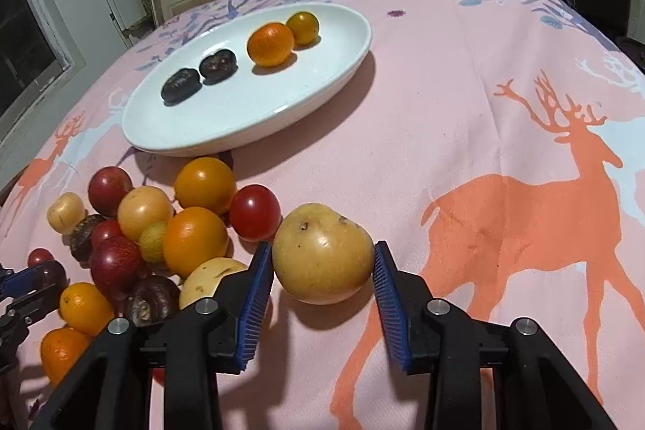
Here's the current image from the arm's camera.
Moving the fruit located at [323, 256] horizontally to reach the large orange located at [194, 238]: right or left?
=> left
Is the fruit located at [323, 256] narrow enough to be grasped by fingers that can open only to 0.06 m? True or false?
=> true
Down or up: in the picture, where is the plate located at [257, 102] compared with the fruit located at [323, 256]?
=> up
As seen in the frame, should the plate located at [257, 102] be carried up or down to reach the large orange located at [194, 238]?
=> down
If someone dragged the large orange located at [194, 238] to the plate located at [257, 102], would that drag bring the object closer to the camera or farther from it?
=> farther
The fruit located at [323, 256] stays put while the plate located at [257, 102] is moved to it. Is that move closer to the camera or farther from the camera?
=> closer
